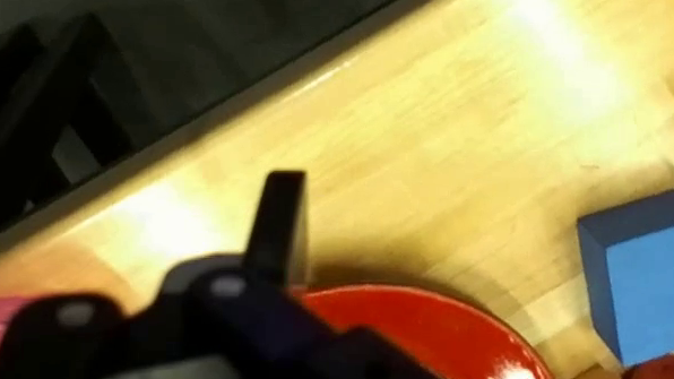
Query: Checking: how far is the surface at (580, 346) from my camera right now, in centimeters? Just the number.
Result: 49.2
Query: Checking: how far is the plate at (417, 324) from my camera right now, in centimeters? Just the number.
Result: 45.1
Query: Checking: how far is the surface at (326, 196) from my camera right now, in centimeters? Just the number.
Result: 44.1
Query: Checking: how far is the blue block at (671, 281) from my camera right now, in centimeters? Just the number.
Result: 43.6
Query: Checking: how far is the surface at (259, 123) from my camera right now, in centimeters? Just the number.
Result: 42.6
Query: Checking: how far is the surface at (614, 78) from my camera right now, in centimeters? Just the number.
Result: 43.5
